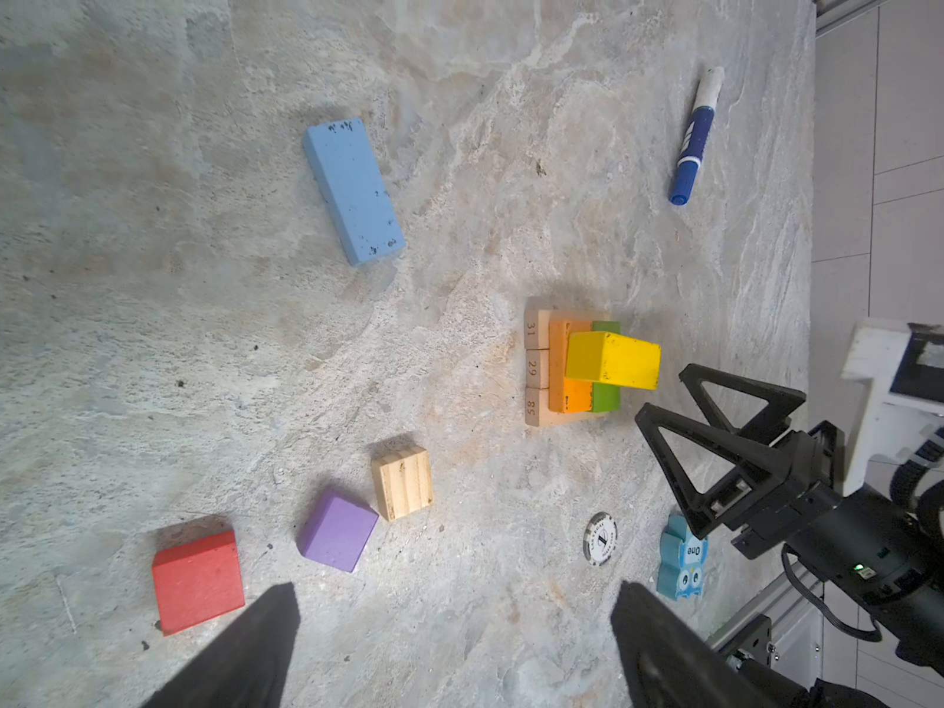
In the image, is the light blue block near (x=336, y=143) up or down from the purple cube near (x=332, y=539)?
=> up
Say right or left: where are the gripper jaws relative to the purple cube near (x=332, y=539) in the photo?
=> right
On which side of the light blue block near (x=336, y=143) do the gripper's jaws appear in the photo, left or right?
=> right
